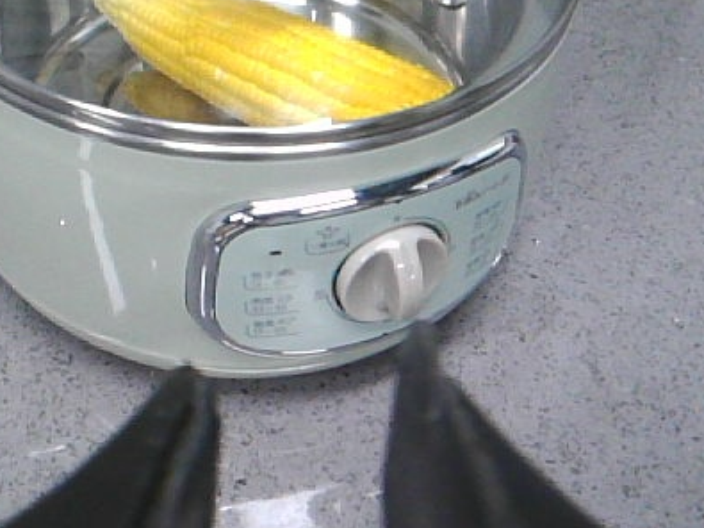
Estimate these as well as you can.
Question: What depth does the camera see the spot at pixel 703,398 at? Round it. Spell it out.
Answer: Thirty-six centimetres.

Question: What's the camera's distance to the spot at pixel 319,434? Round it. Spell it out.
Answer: Thirty-four centimetres.

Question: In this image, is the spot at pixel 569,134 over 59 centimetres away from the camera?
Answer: No.

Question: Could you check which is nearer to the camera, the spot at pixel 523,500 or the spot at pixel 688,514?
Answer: The spot at pixel 523,500.

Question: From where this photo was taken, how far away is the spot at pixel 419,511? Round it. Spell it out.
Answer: Eleven centimetres.

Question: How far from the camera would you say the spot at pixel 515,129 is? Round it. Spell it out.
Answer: Twenty-nine centimetres.

